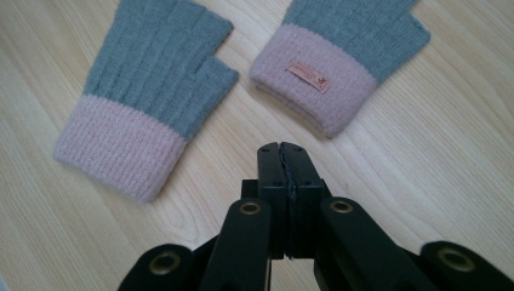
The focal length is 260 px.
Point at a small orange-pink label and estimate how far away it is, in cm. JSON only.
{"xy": [306, 73], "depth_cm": 18.1}
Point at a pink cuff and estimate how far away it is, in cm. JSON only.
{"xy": [114, 142], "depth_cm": 17.8}
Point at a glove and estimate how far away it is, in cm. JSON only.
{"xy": [159, 81], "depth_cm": 19.0}
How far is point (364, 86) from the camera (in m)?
0.183
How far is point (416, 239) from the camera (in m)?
0.175
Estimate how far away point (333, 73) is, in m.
0.182
